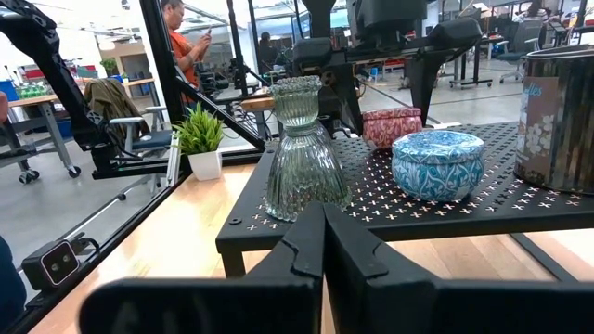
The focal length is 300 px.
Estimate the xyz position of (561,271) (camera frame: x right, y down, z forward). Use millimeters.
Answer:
(274, 107, 309)

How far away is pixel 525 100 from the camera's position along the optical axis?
0.21m

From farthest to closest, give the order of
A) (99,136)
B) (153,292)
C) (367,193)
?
(99,136), (367,193), (153,292)

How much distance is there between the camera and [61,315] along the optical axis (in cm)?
33.1

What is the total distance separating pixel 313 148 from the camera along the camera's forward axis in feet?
0.69

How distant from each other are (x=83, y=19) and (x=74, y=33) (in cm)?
18.5

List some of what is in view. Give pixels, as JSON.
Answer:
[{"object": "person", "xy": [176, 27]}]

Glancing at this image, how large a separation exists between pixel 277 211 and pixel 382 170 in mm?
112

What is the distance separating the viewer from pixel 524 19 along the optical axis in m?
3.24

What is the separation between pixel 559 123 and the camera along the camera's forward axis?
188mm

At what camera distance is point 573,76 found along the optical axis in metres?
0.18

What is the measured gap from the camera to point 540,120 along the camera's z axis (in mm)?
198

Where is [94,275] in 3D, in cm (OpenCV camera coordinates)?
(-26.9, 14.3, 39.7)

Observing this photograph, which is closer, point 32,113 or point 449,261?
point 449,261

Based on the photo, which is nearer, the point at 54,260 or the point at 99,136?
the point at 54,260

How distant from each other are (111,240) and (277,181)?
385 millimetres

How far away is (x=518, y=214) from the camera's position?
181 millimetres

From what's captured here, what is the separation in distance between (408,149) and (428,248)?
21.8cm
